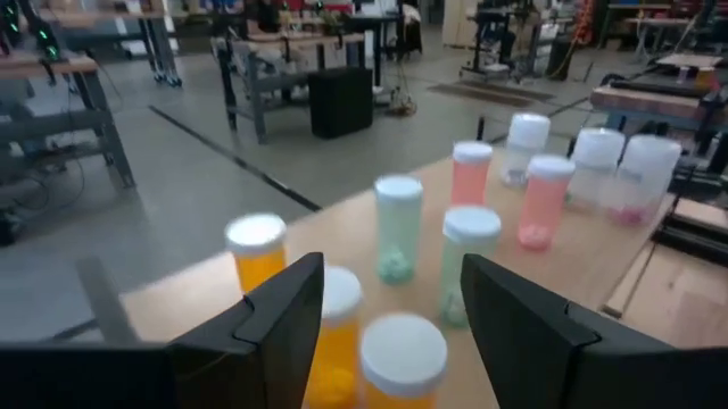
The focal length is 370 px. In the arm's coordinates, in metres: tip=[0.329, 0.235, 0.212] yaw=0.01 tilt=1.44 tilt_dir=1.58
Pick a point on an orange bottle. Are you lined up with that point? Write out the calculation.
Orange bottle: pixel (400, 364)
Spot straight below the gripper: (397, 327)
Gap right in the image ~ 0.000 m
Gap up in the image ~ -0.014 m
Image right, in the arm's axes = (cos(yaw), sin(yaw)) = (cos(0.01), sin(0.01)) = (1.000, 0.010)
Image up, in the arm's axes = (-sin(yaw), cos(yaw)) = (-0.010, 1.000)
Move = gap right * image right + gap up * image up = 0.000 * (1.000, 0.010) + (-0.014) * (-0.010, 1.000) = (0.000, -0.014) m
New position = tip + move = (0.329, 0.235) + (0.000, -0.014) = (0.329, 0.221) m
Length of the move = sqrt(0.000**2 + (-0.014)**2) = 0.014 m
Lined up (within 0.02 m)? 0.014 < 0.02, so yes
